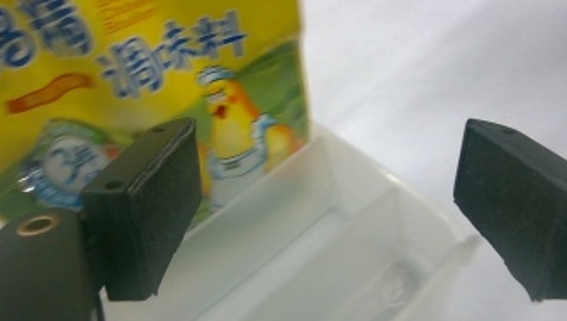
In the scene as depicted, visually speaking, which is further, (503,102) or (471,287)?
(503,102)

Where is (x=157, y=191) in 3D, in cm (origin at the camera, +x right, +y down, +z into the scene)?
(-2.7, 0.7, 8.2)

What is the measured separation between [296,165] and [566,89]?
0.663 feet

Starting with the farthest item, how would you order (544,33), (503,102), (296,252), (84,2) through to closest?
(544,33), (503,102), (296,252), (84,2)

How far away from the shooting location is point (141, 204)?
0.249 feet

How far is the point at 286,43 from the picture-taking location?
159 mm

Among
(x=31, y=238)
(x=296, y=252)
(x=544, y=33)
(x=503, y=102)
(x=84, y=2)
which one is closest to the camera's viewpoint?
(x=31, y=238)

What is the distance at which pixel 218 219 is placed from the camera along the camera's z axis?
0.180m

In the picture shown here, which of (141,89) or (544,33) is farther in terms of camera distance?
(544,33)

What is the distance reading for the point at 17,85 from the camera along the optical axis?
134 mm

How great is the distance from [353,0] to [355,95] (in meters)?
0.169

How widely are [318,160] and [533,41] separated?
0.223m

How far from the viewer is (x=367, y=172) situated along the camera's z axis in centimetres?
18.6

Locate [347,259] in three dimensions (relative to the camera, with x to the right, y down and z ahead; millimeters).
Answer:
(33, 50, 188)

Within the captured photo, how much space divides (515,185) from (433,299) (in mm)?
113

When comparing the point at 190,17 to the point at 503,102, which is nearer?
the point at 190,17

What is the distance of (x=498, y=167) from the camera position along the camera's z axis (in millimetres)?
84

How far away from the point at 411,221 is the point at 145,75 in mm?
135

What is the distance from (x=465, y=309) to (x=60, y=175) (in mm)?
190

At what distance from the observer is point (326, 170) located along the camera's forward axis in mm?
210

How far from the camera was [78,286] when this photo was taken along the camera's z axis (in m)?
0.058

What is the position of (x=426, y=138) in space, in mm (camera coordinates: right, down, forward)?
(98, -15, 246)

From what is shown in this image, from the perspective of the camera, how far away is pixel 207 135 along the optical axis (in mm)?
158
